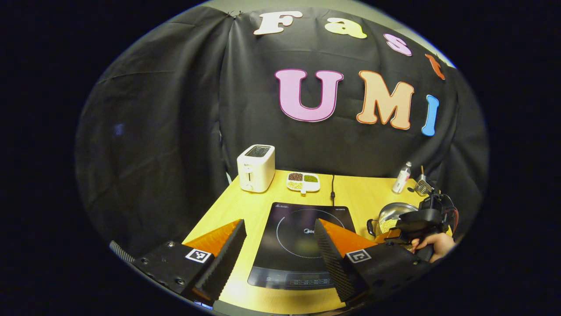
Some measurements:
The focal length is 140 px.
**How far does the cooktop at x=302, y=239 sit from point x=257, y=193 (millimeters)? Number only. Write N/A for anything that's not in the picture.**
313

**Along the viewing direction, how far away is point x=188, y=166 (millimeters)? Number only.**
588

**Give a pixel on the pot, and its distance along the optical axis in millimeters. Write N/A for anything that's not in the picture.**
x=392, y=214, 359 millimetres

**Along the viewing direction, how far away is point x=292, y=212 (millimeters)? Number only.**
400

**More than 300 millimetres between the camera and the white toaster? Return a boolean. Write N/A for anything that's not in the picture.**
True

